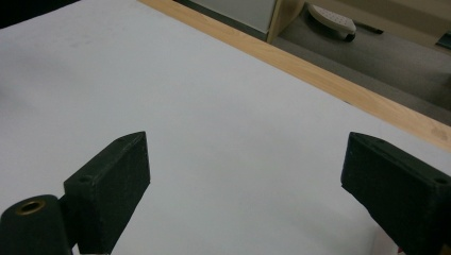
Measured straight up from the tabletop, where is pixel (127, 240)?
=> 0.00 m
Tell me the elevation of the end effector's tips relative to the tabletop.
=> 0.15 m
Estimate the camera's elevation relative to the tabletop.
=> 0.25 m
